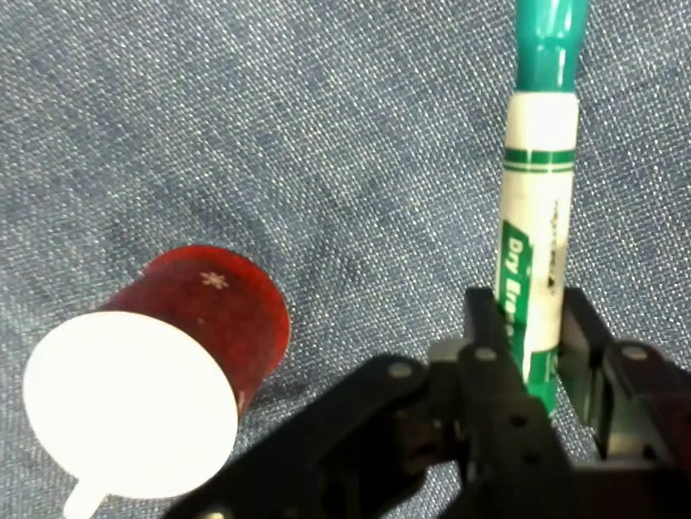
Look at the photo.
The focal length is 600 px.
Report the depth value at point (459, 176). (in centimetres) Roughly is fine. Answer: 30 cm.
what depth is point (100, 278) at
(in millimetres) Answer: 355 mm.
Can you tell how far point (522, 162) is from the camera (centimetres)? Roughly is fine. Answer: 14 cm.
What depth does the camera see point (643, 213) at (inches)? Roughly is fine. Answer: 12 in.
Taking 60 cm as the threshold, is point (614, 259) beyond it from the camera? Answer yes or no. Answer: No.
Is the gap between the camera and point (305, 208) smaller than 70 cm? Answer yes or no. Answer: Yes.
